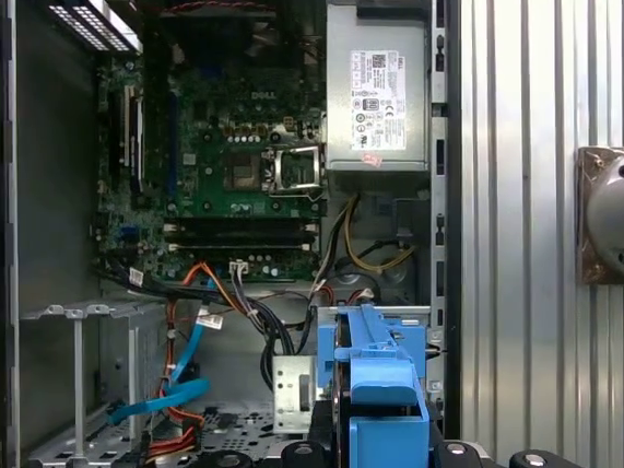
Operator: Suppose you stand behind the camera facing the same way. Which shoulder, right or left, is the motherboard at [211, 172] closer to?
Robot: Left.
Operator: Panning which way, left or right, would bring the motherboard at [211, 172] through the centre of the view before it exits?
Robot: Left.
